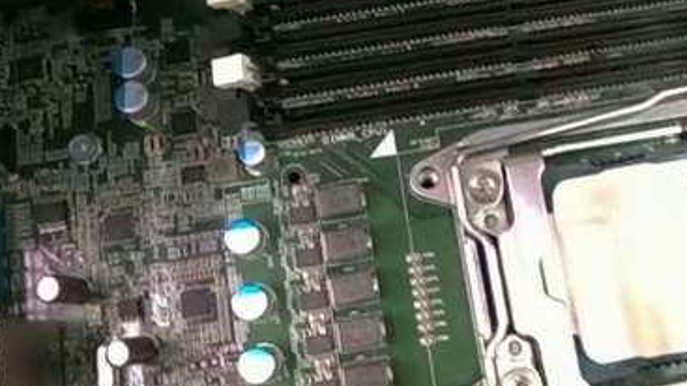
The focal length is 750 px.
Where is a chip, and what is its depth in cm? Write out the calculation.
Pixel: (343, 199)
Edge pixels: (316, 204), (364, 197)
Span in the image = √((364 - 316)² + (204 - 197)²) = 49 px
True span ≈ 1.1 cm
Distance = focal length × true span / span in the image = 750 × 1.1 / 49 = 16.8 cm
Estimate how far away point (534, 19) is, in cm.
19.2
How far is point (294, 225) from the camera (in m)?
0.178
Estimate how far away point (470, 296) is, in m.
0.173
